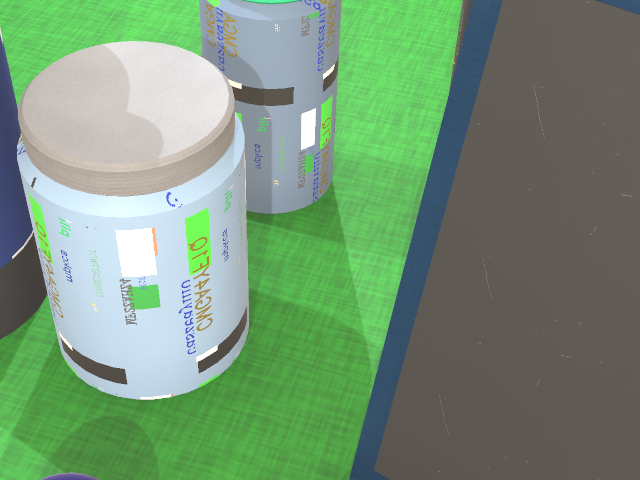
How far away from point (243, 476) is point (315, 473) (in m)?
0.03

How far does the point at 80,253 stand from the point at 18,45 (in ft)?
0.97

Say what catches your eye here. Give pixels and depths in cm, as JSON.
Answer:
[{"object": "jar", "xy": [139, 215], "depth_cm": 35.8}]

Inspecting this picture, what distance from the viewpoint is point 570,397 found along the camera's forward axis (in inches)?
13.14

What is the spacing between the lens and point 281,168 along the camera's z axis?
19.52 inches

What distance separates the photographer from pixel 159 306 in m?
0.39

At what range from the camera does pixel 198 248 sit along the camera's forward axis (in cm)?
38.2

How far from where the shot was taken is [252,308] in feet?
1.57

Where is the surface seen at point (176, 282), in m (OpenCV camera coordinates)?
(-0.054, 0.016, 0.387)

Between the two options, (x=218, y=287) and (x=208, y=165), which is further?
(x=218, y=287)

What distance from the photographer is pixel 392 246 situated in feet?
1.67

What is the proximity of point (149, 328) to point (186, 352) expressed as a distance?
0.02 m

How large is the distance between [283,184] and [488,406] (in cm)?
18.9

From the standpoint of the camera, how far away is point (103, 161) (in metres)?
0.35

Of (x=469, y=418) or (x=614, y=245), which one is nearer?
(x=614, y=245)

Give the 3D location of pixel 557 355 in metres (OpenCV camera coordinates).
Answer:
(0.077, 0.037, 0.330)

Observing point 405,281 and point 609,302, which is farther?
point 405,281

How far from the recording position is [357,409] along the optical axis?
438 mm
